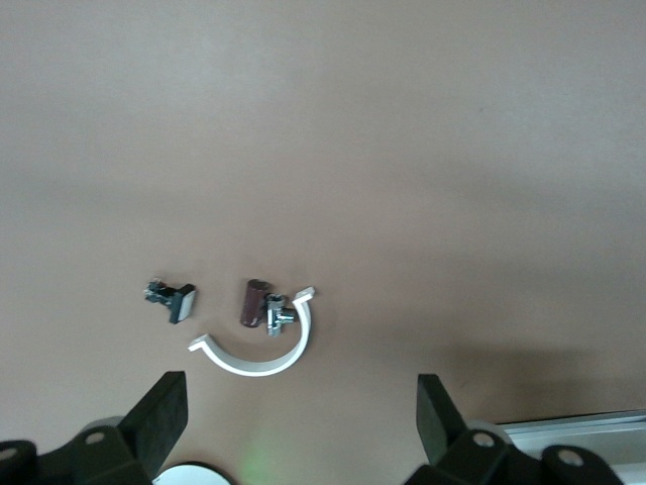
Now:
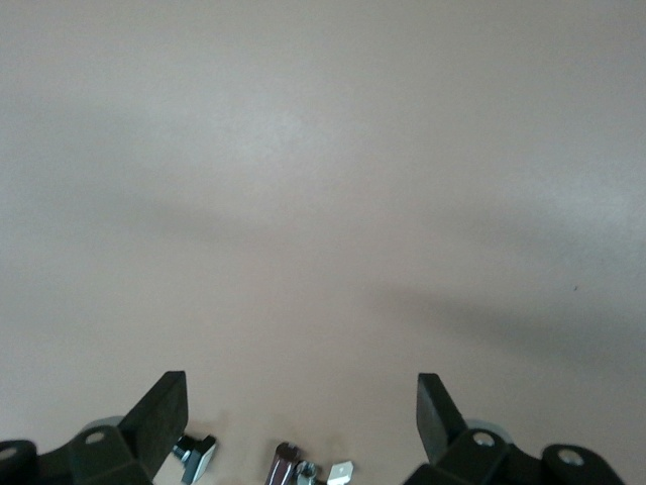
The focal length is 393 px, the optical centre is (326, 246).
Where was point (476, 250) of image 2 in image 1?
[400, 83]
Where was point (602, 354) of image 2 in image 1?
[505, 165]
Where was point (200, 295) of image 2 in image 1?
[163, 154]
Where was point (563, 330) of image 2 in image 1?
[474, 149]
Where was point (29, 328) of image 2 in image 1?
[4, 208]
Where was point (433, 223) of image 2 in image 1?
[362, 63]
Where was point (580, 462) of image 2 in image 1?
on the gripper
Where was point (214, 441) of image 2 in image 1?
[193, 288]
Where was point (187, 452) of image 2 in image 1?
[169, 297]
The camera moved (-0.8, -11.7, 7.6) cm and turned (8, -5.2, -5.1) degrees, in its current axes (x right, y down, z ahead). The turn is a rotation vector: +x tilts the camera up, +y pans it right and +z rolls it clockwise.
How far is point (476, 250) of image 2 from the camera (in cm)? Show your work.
Match in image 1: (400, 83)
Lens distortion: small
Corrected for the turn = (400, 83) rotated by (-8, 5.2, 5.1) degrees = (445, 150)
Parallax in y = 150 - 250 = -100 px
Pixels from centre = 150 - 246 = -96 px
Depth = (focal length * move down - pixels from centre * move ahead) / parallax = (393 * (-11.7) - (-96) * 7.6) / (-100) = (-4598.1 - (-729.6)) / (-100) = -3868.5 / (-100) = 38.7 cm
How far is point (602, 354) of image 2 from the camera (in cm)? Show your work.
Match in image 1: (505, 165)
Lens distortion: small
Corrected for the turn = (505, 165) rotated by (-8, 5.2, 5.1) degrees = (551, 237)
Parallax in y = 237 - 354 = -117 px
Pixels from centre = 237 - 246 = -9 px
Depth = (focal length * move down - pixels from centre * move ahead) / parallax = (393 * (-11.7) - (-9) * 7.6) / (-117) = (-4598.1 - (-68.4)) / (-117) = -4529.7 / (-117) = 38.7 cm
